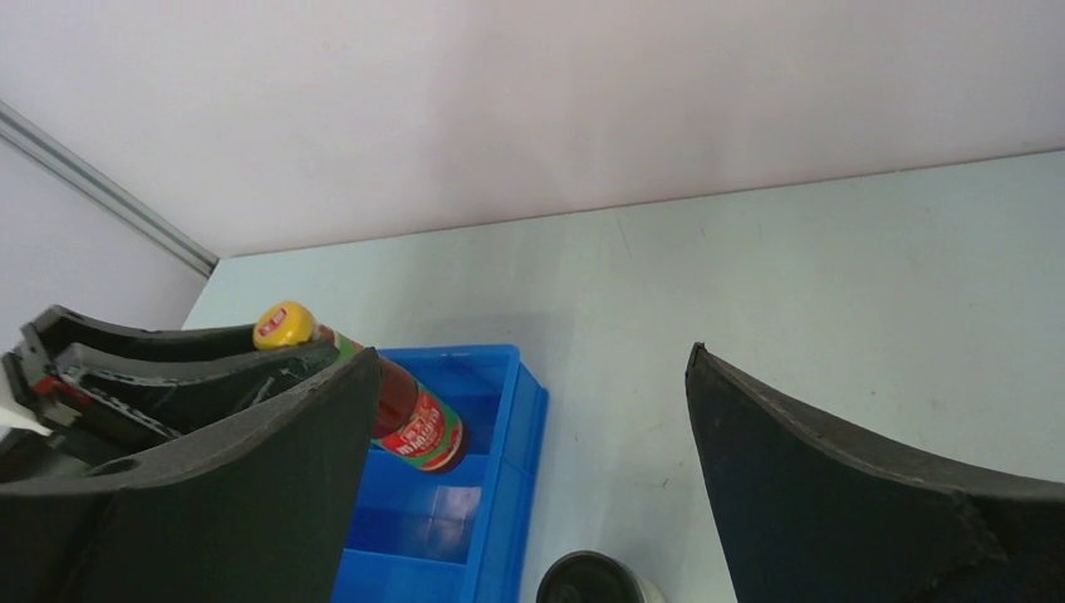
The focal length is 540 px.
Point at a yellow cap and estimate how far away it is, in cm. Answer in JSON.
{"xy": [286, 323], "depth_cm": 29.5}
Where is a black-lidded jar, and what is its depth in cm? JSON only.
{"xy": [585, 578], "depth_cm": 31.6}
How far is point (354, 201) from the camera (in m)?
0.706
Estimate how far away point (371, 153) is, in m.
0.628
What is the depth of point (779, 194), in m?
0.548
